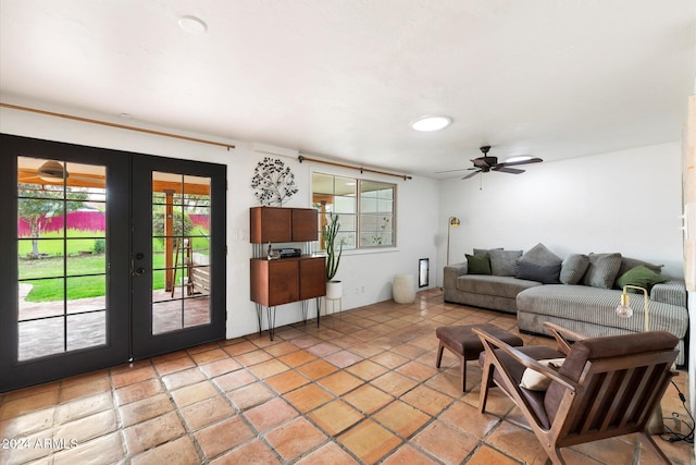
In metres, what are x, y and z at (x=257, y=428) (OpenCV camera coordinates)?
(-0.60, 1.30, 2.05)

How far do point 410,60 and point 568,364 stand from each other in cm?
188

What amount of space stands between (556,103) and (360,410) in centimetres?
288

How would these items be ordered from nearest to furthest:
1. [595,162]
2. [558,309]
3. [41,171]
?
1. [41,171]
2. [558,309]
3. [595,162]

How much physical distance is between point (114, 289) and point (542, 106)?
419 cm

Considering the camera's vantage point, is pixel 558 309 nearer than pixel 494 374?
No

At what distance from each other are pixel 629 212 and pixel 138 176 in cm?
608

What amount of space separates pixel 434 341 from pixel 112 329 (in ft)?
10.9

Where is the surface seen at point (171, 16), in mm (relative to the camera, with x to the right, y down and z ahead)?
(-855, -1041, 1492)

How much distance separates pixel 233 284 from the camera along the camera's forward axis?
145 inches

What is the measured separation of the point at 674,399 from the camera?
94.2 inches

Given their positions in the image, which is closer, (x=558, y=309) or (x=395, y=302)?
(x=558, y=309)

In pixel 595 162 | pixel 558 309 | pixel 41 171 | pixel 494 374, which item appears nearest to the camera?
pixel 494 374

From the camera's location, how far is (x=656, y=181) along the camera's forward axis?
402 cm

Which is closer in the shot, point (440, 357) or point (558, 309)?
point (440, 357)

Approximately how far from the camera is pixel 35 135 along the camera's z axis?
8.41 feet

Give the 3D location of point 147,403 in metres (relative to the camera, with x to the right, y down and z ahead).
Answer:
(-1.51, 1.29, 2.33)

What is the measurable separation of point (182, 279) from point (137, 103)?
5.77 ft

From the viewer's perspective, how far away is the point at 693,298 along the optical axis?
2.19m

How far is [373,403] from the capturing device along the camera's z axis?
2.34 metres

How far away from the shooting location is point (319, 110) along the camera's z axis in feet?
8.92

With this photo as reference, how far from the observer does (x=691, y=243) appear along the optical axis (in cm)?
133

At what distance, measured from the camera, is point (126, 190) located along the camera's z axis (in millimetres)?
2973
